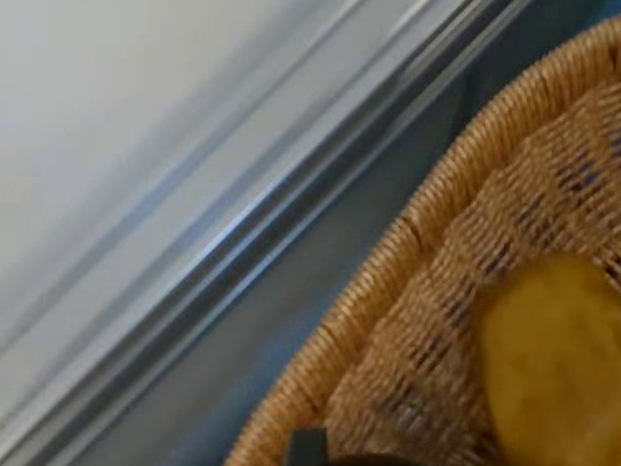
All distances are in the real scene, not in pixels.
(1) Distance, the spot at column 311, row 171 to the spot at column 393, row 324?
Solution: 16.4 centimetres.
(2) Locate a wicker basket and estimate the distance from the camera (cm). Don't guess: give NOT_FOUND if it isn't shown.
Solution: column 379, row 316, 34.0 centimetres
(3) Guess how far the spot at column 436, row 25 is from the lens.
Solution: 49.9 centimetres.
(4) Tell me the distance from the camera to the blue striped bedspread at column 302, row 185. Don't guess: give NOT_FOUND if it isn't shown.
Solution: NOT_FOUND
